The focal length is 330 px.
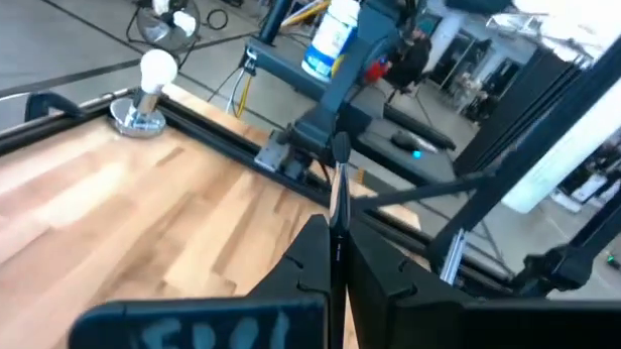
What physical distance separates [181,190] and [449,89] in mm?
5240

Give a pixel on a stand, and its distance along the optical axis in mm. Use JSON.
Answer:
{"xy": [138, 121], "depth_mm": 597}

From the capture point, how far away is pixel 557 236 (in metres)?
4.223

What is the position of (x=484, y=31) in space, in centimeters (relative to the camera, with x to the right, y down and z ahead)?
(244.4, -200.7, 455.1)

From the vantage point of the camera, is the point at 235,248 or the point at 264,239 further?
the point at 264,239

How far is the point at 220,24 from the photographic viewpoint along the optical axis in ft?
14.924

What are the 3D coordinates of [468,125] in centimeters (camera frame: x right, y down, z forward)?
(245.5, -76.2, 506.4)

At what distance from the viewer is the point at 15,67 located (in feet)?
6.518

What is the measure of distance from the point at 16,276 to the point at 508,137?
4352 mm

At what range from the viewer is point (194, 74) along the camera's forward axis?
118.71 inches

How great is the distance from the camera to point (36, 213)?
394 millimetres

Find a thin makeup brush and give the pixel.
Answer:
(337, 187)

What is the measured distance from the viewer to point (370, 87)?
1.207m

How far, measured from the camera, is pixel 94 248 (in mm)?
393

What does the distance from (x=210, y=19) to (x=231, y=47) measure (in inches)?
28.51

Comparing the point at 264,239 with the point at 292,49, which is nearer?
the point at 264,239

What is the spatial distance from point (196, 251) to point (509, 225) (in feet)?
13.608

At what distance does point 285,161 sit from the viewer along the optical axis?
69.2cm

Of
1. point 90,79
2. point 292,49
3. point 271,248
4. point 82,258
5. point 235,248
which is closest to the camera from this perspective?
point 82,258
